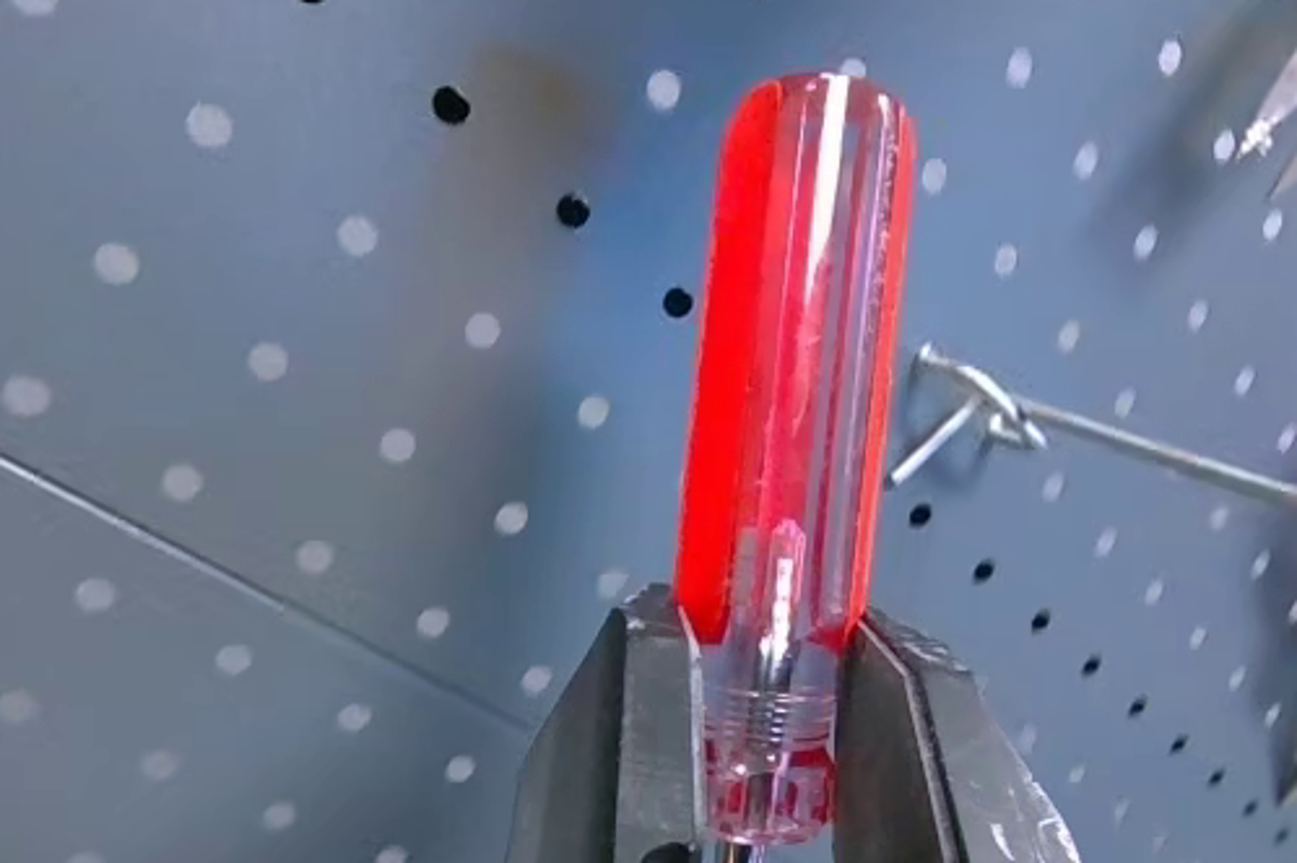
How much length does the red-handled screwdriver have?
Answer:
About 8.1 centimeters.
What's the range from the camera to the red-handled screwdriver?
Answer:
About 10.5 centimeters.
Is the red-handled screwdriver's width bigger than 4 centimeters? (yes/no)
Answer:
No.
